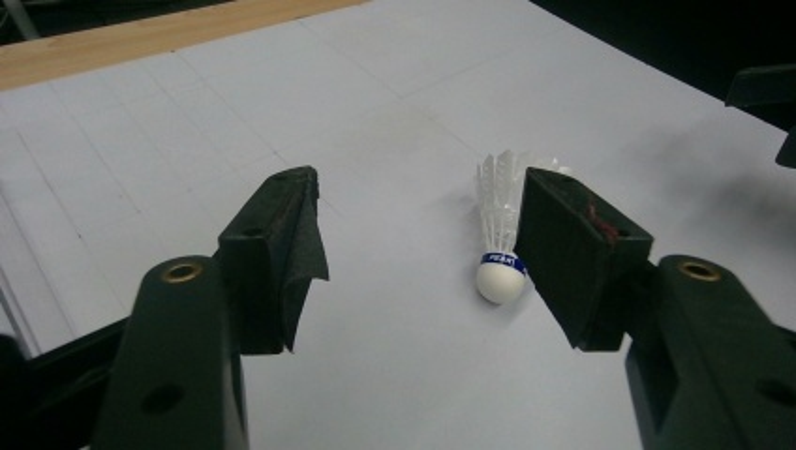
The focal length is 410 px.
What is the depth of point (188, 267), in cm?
7.7
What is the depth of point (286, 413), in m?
0.176
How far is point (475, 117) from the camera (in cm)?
34.0
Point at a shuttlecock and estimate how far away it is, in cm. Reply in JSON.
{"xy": [502, 276], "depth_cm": 21.3}
